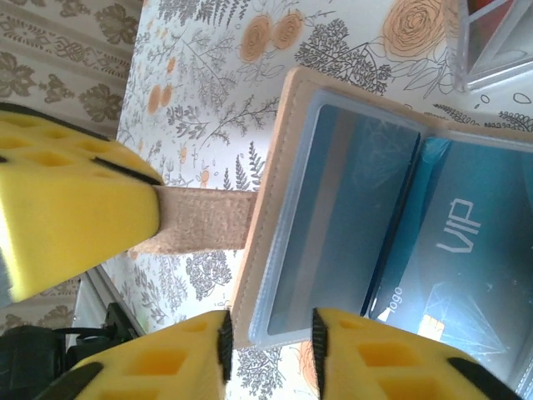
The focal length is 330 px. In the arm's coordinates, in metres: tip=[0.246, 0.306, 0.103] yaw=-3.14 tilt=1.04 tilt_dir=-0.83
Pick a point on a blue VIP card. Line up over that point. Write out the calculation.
Blue VIP card: pixel (465, 281)
Spot straight below the gripper: (395, 308)
Gap right in the picture: about 0.029 m
Gap up in the picture: about 0.011 m
Picture right, in the arm's axes = (cos(yaw), sin(yaw)) = (cos(-3.14), sin(-3.14)) = (-1.000, -0.002)
Picture up, in the arm's axes = (-sin(yaw), cos(yaw)) = (0.002, -1.000)
Move = gap right * picture right + gap up * picture up = 0.029 * (-1.000, -0.002) + 0.011 * (0.002, -1.000) = (-0.029, -0.011) m
New position = tip + move = (0.246, 0.306) + (-0.029, -0.011) = (0.217, 0.295) m
Distance to move = sqrt((-0.029)^2 + (-0.011)^2) = 0.031 m
Already lined up (within 0.02 m)? 0.031 >= 0.02, so no
